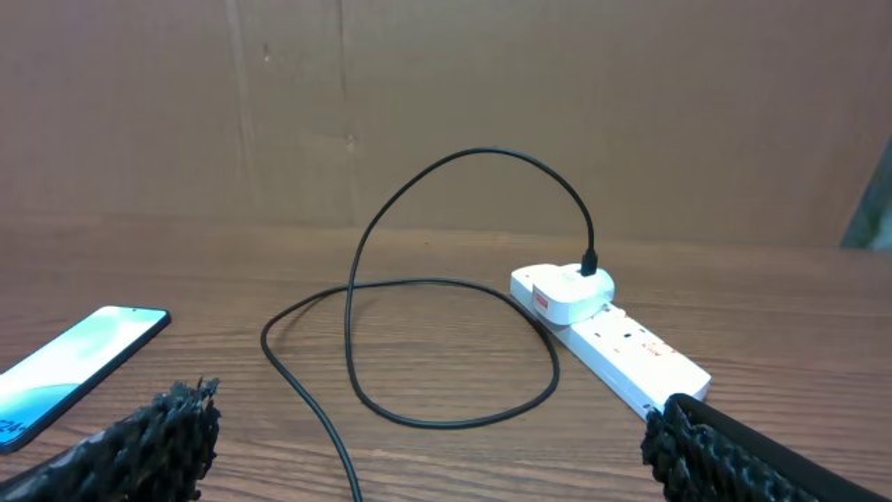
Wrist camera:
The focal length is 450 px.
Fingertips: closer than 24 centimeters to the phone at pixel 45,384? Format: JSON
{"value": false}
